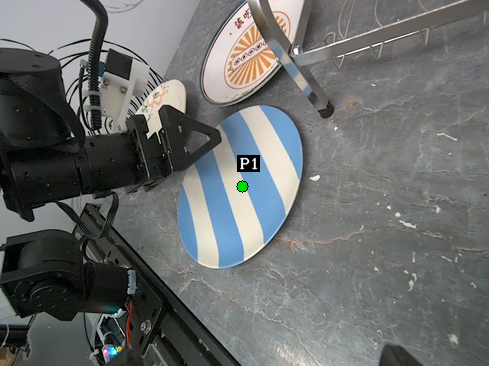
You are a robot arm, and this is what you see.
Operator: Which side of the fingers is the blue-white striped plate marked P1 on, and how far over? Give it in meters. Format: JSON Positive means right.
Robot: {"right_m": -0.019}
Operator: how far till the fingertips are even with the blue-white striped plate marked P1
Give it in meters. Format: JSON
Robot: {"result_m": 0.257}
